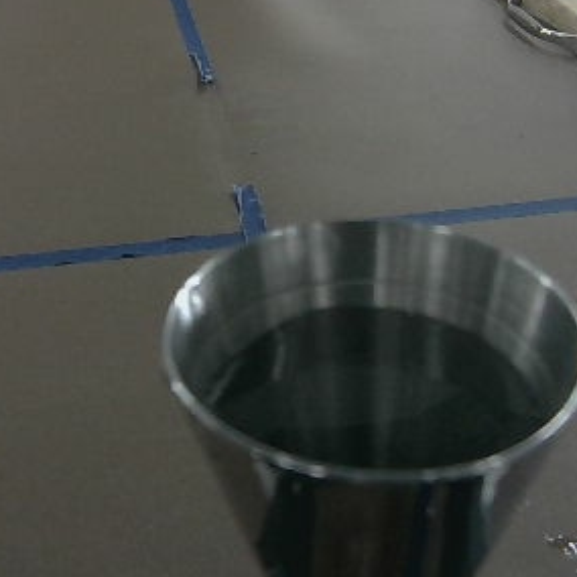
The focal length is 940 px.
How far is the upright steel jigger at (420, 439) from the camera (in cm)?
12.4
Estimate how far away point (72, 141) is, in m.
0.430
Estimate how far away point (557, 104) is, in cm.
46.9
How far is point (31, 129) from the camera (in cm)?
44.3
